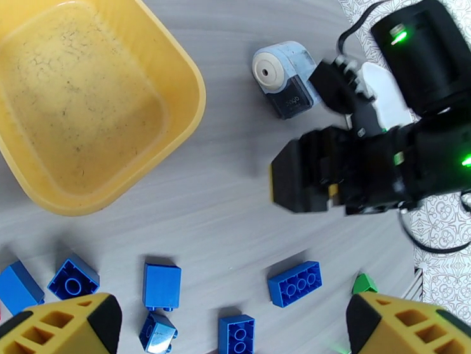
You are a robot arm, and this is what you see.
(1) For someone opposite the camera, to bring the plain blue brick at pixel (161, 279) closer to the small blue brick at pixel (235, 329), should I say move it to your right or left?
Solution: left
(2) Which side of the studs-up blue brick at pixel (302, 279) is the plain blue brick at pixel (161, 279) not on, right or left?
Solution: right
